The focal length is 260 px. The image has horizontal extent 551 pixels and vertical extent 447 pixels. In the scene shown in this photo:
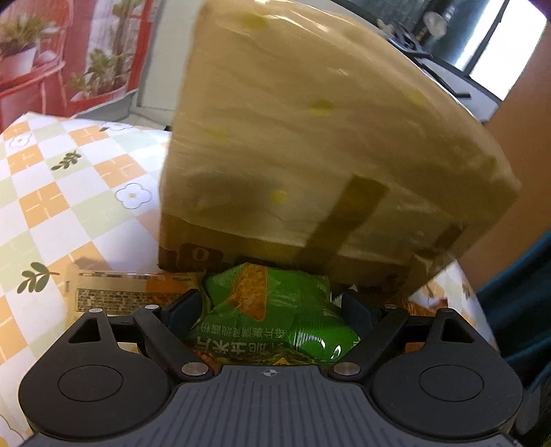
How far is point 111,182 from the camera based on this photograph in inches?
9.92

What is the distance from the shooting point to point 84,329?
0.071 m

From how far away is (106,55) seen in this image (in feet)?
2.256

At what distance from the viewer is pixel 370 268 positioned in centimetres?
21.5

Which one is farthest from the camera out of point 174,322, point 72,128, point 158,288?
point 72,128

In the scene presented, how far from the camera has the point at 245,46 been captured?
8.5 centimetres

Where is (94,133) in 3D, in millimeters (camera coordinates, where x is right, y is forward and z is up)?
(-263, 292, 149)

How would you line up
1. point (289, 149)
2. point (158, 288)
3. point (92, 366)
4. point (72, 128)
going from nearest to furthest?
1. point (92, 366)
2. point (289, 149)
3. point (158, 288)
4. point (72, 128)

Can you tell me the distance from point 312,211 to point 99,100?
1.161 m

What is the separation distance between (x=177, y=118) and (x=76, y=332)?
0.354 feet

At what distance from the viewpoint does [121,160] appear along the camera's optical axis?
281 mm

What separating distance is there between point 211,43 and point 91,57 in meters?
1.054

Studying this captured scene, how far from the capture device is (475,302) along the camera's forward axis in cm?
39.1

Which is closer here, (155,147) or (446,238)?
(446,238)

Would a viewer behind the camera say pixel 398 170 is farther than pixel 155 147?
No

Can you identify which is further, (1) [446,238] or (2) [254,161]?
(1) [446,238]

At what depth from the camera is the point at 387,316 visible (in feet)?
0.291

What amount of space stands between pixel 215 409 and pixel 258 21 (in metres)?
0.128

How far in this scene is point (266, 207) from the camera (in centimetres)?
15.7

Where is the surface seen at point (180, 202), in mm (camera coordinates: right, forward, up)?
(-57, 152, 19)

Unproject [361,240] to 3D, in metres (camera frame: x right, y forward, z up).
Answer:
(0.068, 0.184, -0.005)

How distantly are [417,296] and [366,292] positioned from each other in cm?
14.1

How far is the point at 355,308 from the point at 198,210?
0.109m
